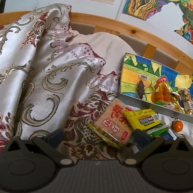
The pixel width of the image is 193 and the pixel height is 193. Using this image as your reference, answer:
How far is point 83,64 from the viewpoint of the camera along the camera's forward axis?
10.14 inches

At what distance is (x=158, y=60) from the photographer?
474 mm

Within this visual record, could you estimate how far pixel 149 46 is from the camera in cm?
43.8

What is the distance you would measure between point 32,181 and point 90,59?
304 millimetres

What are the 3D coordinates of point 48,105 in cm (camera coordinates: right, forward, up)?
(-7.6, 16.4, -1.4)

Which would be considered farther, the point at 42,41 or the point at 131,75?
the point at 131,75

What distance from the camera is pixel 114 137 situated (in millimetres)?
180

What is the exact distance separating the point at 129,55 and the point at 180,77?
10.73 inches

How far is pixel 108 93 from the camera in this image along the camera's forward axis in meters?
0.299

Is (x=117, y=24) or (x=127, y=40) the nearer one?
(x=117, y=24)

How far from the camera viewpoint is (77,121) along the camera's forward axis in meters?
0.201

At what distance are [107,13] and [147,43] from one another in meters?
0.258

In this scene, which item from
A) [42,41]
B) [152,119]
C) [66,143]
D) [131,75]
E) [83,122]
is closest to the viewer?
[66,143]

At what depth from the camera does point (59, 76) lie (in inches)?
8.55

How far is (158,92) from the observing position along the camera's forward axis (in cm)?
30.0

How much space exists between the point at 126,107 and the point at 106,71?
0.556 ft

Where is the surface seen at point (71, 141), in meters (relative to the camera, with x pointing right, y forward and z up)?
(-0.042, 0.168, -0.075)
